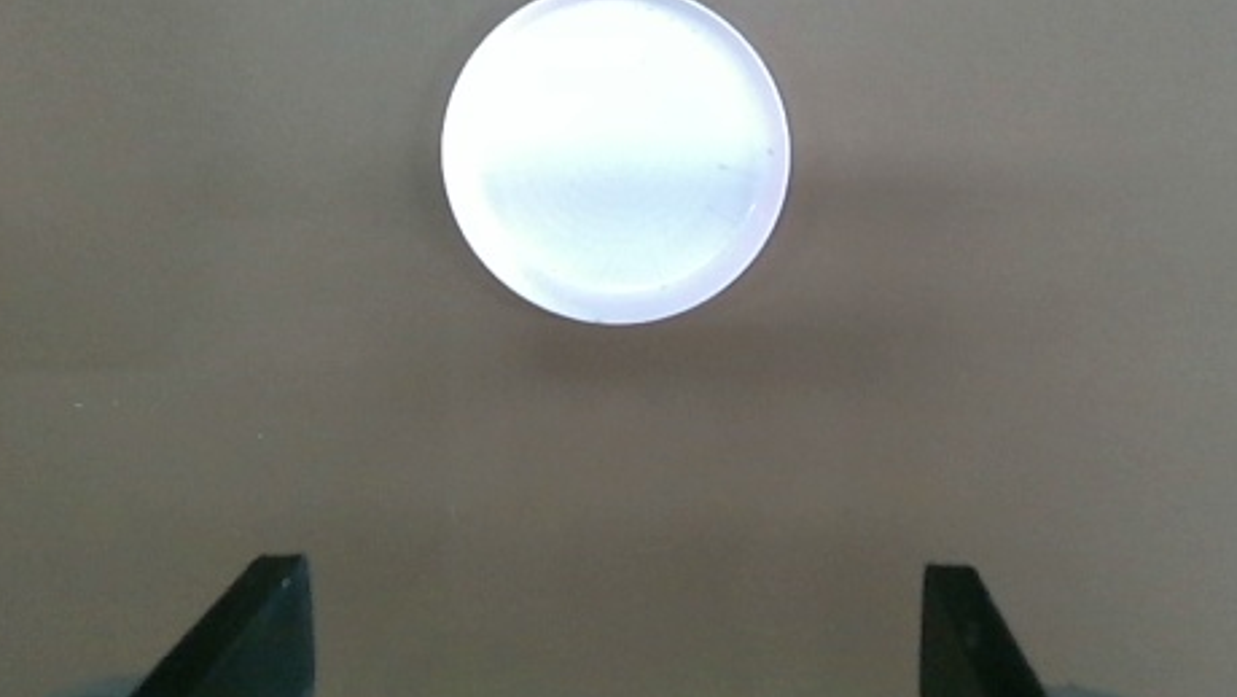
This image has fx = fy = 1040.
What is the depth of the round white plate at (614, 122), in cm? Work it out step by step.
Physical span: about 18.6 cm
Opposite edges: (442, 152), (789, 152)
Apparent span = 789 - 442 = 347 px
Depth = focal length * physical span / apparent span = 1040 * 18.6 / 347 = 55.7 cm
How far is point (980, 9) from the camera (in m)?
0.56
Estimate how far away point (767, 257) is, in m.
0.59
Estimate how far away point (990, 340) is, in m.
0.61
